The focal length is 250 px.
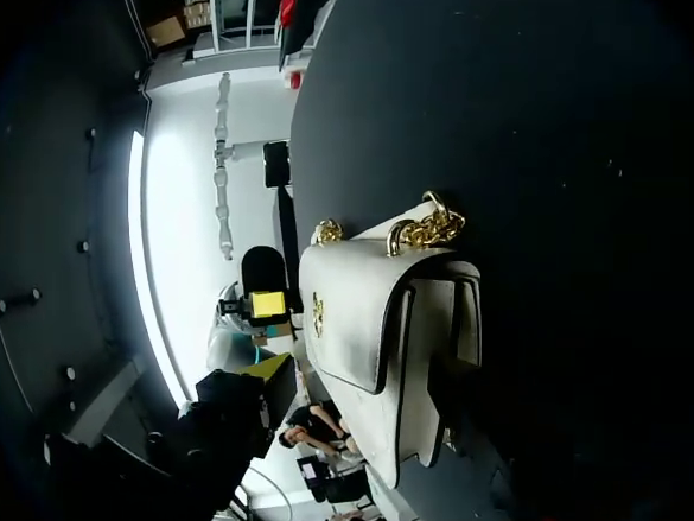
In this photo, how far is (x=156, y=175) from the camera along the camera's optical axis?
2.298 metres

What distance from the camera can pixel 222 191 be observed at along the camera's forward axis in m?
1.836

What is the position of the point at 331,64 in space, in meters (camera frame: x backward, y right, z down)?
(-0.247, -0.024, -0.249)

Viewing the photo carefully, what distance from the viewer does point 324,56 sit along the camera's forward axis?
0.883 ft

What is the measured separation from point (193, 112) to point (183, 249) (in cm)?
176.7

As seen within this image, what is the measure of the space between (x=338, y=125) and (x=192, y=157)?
3040mm

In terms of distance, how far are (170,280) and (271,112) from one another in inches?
95.87

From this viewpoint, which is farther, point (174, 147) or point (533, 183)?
point (174, 147)

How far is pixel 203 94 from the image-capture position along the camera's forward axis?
92.80 inches

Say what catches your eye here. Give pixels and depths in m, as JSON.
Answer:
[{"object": "bag", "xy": [371, 312], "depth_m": 0.098}]

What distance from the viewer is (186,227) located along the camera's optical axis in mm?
2466

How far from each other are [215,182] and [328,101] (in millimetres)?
1921

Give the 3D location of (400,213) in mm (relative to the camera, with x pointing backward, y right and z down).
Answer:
(-162, 35, -32)

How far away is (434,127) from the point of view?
11.3 centimetres

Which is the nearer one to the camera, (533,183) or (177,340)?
(533,183)

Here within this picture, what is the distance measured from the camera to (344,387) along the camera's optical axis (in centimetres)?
15.8

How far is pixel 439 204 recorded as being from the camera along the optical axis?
4.16 inches

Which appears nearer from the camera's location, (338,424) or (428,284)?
(428,284)
